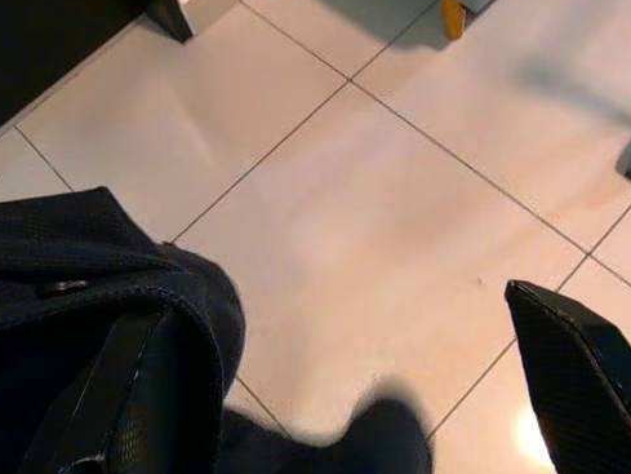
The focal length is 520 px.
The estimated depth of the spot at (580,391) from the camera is 8cm.
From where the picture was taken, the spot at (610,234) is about 83cm away.
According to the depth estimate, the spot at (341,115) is 95cm from the camera.
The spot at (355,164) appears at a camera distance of 92cm.
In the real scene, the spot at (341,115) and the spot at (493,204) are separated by 31cm, point to point.
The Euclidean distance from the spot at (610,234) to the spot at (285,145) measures 57cm.
